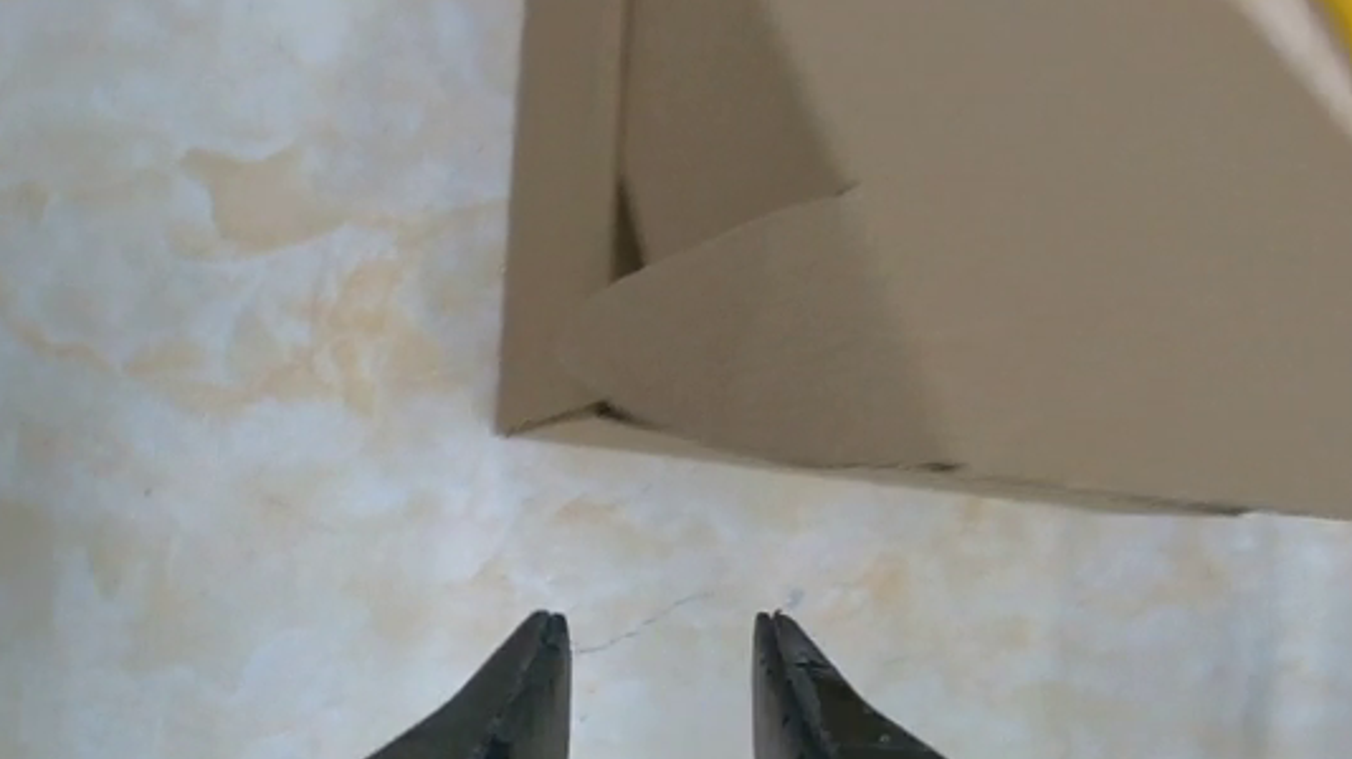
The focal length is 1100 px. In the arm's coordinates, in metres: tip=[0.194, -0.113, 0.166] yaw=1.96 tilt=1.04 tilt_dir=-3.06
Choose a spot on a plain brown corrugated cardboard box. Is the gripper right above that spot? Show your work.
Plain brown corrugated cardboard box: at (965, 234)
Going straight down, the gripper lands at: (375, 621)
Offset right in the image ≈ 0.067 m
Offset up in the image ≈ 0.071 m
Image right, in the arm's axes = (cos(yaw), sin(yaw)) = (cos(1.96), sin(1.96)) = (-0.379, 0.925)
Image up, in the arm's axes = (-sin(yaw), cos(yaw)) = (-0.925, -0.379)
Move = offset right · image right + offset up · image up = 0.067 · (-0.379, 0.925) + 0.071 · (-0.925, -0.379) = (-0.091, 0.035) m
Goal = tip + move = (0.194, -0.113) + (-0.091, 0.035) = (0.103, -0.078) m
Distance to move = √((-0.091)² + 0.035²) = 0.097 m
Lined up (within 0.02 m)? 0.097 ≥ 0.02, so no
